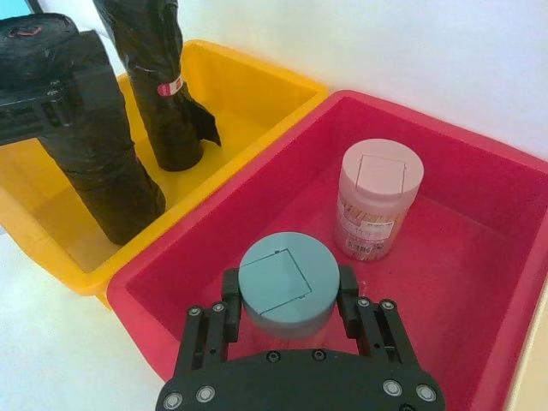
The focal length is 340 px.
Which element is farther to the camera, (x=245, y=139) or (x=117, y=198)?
(x=245, y=139)

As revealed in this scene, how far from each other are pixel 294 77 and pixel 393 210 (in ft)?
0.536

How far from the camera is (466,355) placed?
19.3cm

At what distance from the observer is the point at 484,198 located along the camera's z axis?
0.833 ft

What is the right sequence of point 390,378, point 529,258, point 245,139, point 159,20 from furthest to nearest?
1. point 245,139
2. point 159,20
3. point 529,258
4. point 390,378

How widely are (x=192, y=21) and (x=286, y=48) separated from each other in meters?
0.131

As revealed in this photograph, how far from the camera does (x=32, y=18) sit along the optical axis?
0.173 metres

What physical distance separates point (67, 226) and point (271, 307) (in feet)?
0.742

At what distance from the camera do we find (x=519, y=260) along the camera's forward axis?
0.624 feet

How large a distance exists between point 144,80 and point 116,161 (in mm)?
75

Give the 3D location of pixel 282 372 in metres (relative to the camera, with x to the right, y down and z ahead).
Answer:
(0.002, 0.049, 0.097)

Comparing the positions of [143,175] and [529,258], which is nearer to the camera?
[529,258]

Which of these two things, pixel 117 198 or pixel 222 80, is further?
pixel 222 80

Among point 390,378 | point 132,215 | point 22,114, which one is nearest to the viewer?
point 390,378

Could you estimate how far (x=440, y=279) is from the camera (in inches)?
9.63

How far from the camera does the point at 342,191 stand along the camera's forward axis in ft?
0.712

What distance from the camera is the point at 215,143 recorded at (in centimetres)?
34.6

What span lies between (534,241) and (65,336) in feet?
0.984

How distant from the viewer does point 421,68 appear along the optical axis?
24.8cm

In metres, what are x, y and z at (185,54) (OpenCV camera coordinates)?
(-0.094, -0.159, 0.351)

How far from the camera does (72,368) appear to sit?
0.218 metres

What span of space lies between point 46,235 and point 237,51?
24.3cm

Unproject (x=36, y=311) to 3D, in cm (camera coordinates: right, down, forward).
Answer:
(-17.3, 7.6, 24.1)
